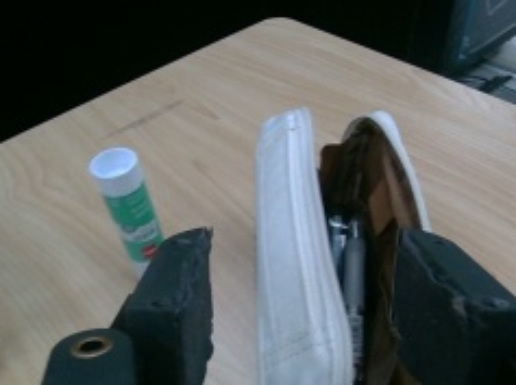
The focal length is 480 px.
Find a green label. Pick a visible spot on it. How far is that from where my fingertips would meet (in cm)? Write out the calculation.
Where the fingertips would meet: at (302, 264), depth ≈ 11.2 cm
Green label: at (131, 212), depth ≈ 26.5 cm
Forward = object depth − fingertip depth = 26.5 − 11.2 = 15.3 cm
Right of the fingertips ≈ -8.3 cm
Down from the fingertips ≈ -2.0 cm
Distance = √(forward² + right² + down²) = √(15.3² + (-8.3)² + (-2.0)²) = 17.5 cm
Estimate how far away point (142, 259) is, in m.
0.294
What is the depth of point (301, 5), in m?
1.384
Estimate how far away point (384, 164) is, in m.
0.232
